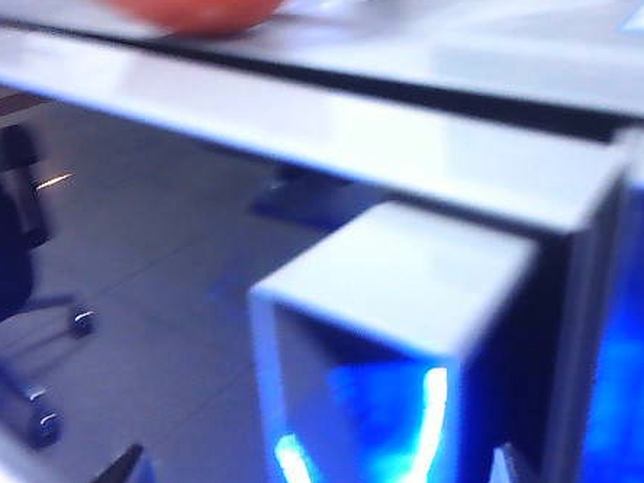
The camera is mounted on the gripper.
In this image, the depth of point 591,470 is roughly 158 millimetres.
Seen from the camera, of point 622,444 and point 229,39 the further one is point 229,39.
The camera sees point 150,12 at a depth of 185 millimetres.
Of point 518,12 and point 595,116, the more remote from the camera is point 518,12.
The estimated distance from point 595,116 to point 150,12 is 122 millimetres.
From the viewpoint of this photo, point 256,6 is 190 millimetres away.
